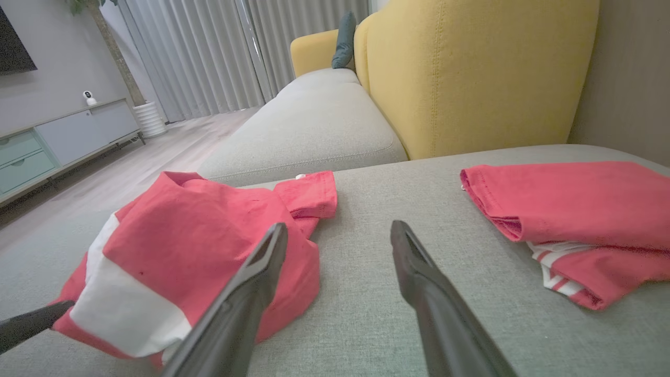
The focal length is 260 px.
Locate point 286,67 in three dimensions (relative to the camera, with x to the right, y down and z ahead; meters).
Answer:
(-0.662, -1.907, 3.442)

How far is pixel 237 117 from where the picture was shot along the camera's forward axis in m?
3.208

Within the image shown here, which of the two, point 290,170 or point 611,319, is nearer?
point 611,319

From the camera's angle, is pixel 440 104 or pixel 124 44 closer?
pixel 440 104

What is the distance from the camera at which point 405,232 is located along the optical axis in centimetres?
9.7

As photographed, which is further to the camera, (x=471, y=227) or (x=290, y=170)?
(x=290, y=170)

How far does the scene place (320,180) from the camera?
0.317 metres

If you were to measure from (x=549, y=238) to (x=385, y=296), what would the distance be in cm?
12.6

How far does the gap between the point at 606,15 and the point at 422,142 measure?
360 millimetres

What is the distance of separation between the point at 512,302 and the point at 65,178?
3343 mm

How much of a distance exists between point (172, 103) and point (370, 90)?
354.1cm

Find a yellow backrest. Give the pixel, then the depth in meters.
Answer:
(471, 68), 0.448 meters

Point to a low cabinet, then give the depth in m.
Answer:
(58, 141), 1.904 m

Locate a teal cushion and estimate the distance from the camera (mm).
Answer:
(343, 42), 2134 mm

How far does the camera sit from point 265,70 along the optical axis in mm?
3454

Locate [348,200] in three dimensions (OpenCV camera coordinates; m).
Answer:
(0.016, -0.012, 0.326)

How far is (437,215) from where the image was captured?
10.66 inches

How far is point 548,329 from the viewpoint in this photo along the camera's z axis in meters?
0.162

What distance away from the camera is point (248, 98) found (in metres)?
3.637

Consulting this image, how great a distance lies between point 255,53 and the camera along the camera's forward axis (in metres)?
3.336
